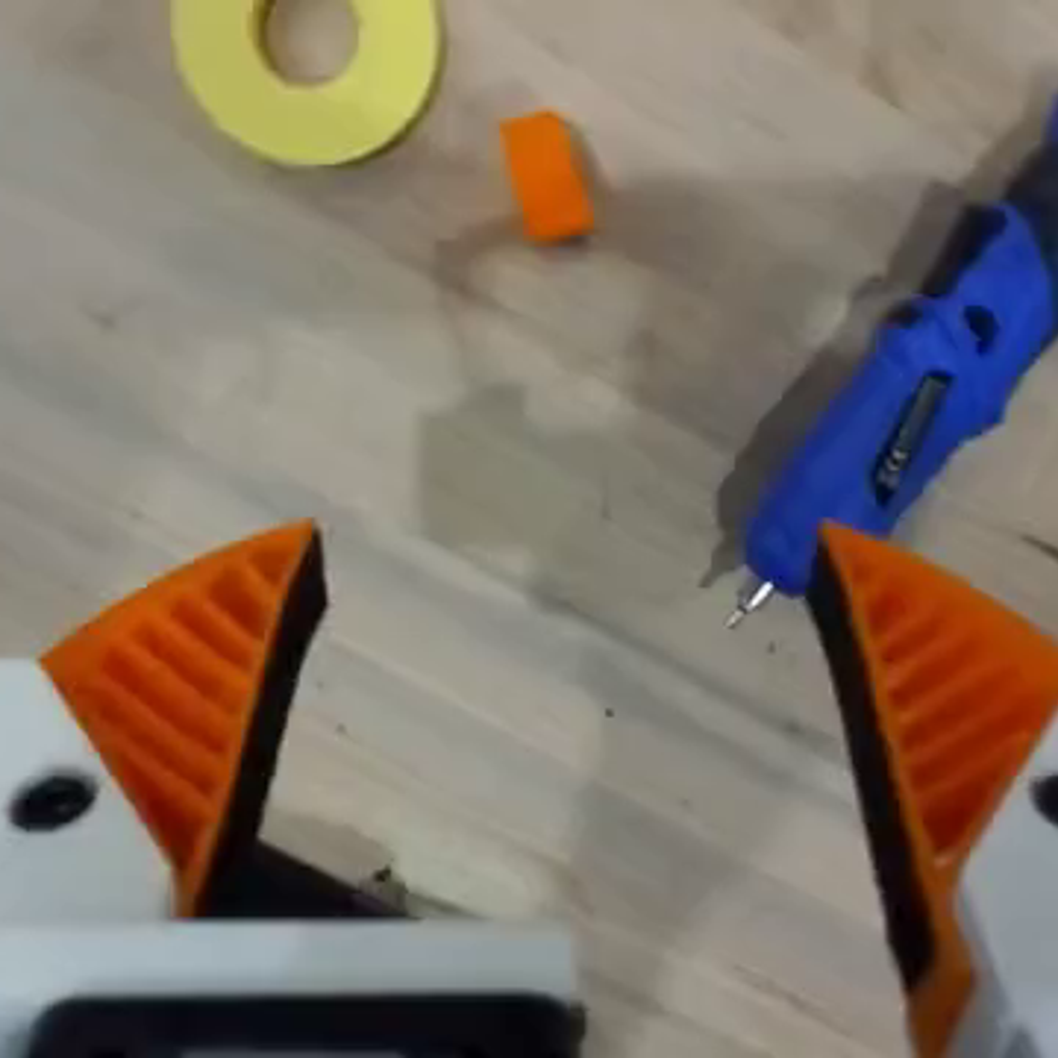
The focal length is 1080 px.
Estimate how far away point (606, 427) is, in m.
0.419
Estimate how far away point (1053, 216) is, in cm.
36.7
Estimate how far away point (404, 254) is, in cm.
40.1
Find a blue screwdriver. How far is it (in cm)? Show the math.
Pixel: (1035, 245)
Endpoints: (882, 323), (1003, 411)
Size in pixels = sqrt((1003 - 882)^2 + (411 - 323)^2) = 150 px
Physical size ≈ 5.3 cm
Depth = focal length * physical size / size in pixels = 1080 * 5.3 / 150 = 38.2 cm
